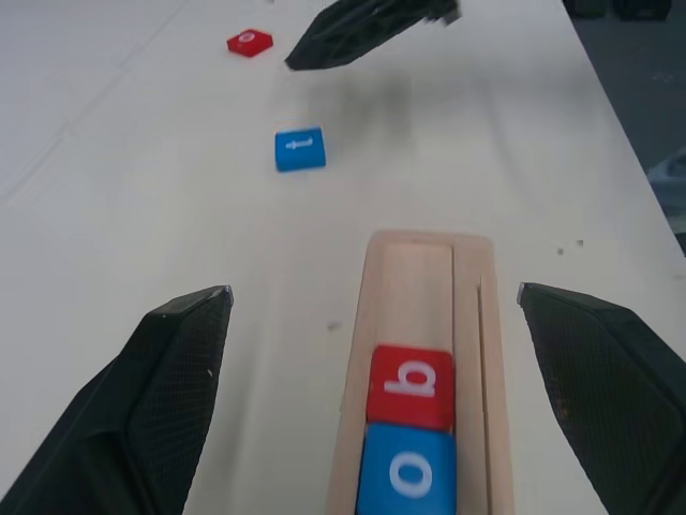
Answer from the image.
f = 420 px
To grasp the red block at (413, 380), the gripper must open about 29 millimeters.
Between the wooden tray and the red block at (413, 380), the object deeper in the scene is the wooden tray.
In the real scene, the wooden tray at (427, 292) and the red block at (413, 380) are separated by 42 millimeters, point to point.
